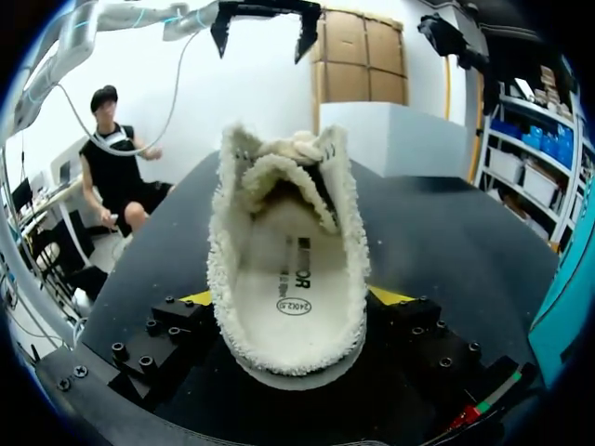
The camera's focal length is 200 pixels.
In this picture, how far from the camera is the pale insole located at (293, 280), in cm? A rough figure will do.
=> Approximately 10 cm
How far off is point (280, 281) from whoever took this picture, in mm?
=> Approximately 97 mm
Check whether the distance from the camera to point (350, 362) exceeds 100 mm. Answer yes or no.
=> No
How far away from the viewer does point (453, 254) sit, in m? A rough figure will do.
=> Approximately 0.15 m
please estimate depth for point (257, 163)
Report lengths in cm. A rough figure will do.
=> Approximately 11 cm
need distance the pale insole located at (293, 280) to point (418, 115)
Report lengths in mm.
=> Approximately 372 mm
